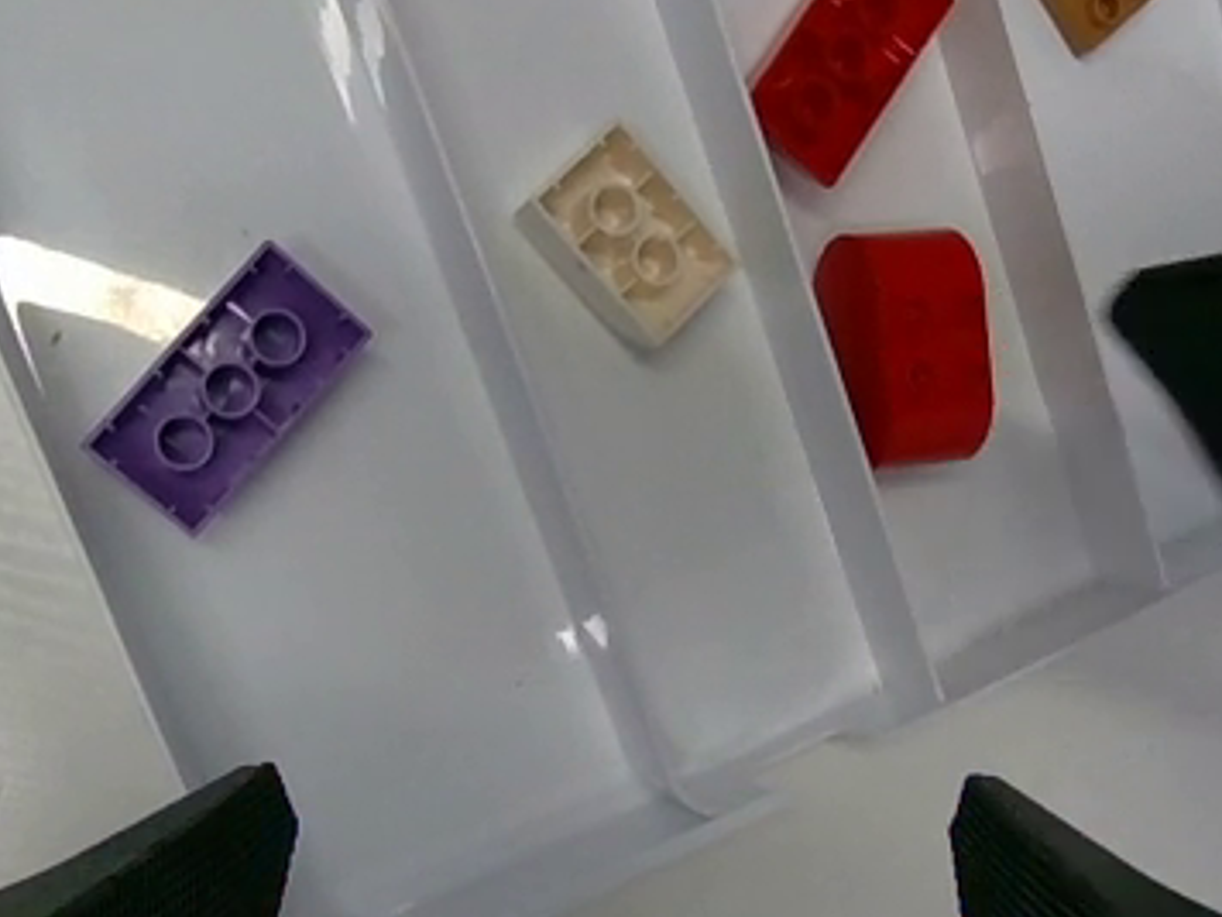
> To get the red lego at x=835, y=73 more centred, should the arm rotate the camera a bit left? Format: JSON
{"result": "no"}
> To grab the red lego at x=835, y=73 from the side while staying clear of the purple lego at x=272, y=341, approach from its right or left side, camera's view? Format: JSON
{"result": "right"}
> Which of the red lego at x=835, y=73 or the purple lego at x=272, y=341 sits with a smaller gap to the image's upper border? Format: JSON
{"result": "the red lego"}
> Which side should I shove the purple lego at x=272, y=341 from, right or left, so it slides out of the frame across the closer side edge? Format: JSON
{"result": "right"}
